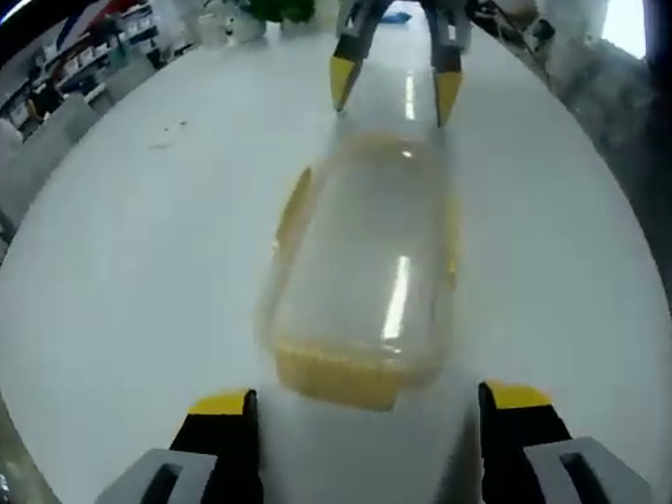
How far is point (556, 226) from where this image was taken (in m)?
0.177

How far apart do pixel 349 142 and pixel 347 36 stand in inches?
4.14

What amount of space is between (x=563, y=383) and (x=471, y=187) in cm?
16.7

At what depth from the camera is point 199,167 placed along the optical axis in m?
0.267

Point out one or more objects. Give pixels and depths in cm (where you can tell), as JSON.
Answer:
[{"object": "clear plastic food container", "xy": [362, 273]}, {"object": "round white table", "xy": [138, 286], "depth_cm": 19.3}]

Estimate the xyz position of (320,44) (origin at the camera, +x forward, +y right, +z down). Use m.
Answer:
(0.508, -0.052, -0.473)

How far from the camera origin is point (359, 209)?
0.204m

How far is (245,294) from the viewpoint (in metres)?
0.177

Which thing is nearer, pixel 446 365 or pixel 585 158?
pixel 446 365

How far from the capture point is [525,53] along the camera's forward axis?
200.4 cm

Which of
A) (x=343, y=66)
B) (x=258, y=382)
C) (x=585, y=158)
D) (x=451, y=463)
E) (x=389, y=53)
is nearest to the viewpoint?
(x=451, y=463)

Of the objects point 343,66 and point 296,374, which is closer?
point 296,374

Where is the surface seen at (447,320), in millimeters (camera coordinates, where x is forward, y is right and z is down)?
(151, 65, 40)

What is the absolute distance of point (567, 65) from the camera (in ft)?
0.924

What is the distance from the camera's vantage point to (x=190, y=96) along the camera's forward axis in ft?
1.403

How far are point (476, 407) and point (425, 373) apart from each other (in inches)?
1.44

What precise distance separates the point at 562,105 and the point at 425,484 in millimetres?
536

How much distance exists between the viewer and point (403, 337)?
14.9cm
